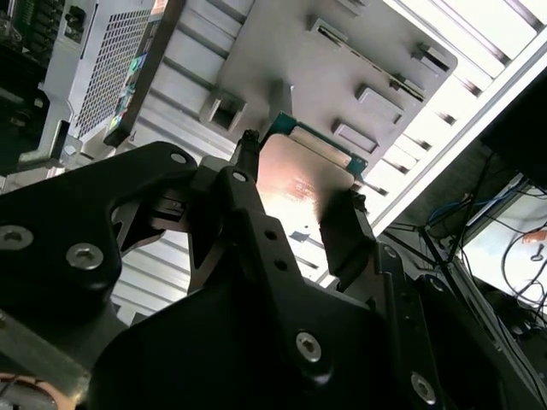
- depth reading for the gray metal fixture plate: 0.369 meters.
